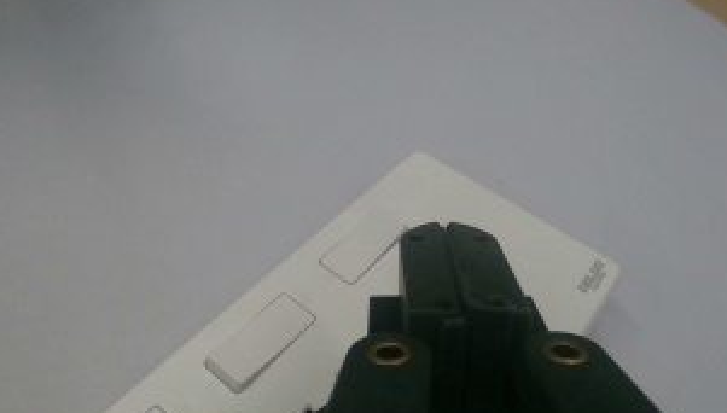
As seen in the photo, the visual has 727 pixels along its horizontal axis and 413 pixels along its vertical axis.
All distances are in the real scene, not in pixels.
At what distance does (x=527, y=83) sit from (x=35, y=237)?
0.770ft

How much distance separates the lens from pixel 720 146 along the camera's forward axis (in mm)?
249

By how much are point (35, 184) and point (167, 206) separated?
0.181 ft

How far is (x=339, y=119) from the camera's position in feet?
0.819

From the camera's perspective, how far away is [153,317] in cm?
17.7

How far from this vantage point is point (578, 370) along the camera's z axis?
66 millimetres

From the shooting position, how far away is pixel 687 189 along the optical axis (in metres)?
0.229

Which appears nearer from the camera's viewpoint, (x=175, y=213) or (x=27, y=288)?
(x=27, y=288)

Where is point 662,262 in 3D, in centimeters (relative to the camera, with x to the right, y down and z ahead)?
(11.9, 2.2, 20.1)

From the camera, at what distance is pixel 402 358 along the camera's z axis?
0.071 metres

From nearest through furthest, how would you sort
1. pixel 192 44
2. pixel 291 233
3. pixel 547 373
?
pixel 547 373, pixel 291 233, pixel 192 44

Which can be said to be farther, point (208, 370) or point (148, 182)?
point (148, 182)

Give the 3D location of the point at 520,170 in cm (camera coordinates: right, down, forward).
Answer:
(7.0, -1.6, 23.2)

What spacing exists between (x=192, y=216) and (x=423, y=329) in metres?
0.150

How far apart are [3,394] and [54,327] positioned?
24 millimetres

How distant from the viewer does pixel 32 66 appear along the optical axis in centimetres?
26.6

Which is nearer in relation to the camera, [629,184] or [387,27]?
[629,184]

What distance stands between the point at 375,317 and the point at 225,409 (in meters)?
0.067

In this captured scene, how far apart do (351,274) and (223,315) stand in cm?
4.0

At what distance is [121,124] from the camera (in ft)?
0.788

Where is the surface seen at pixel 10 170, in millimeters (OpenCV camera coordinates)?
(-143, -14, 219)

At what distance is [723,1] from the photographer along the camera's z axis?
380mm

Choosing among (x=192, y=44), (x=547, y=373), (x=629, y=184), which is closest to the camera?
(x=547, y=373)
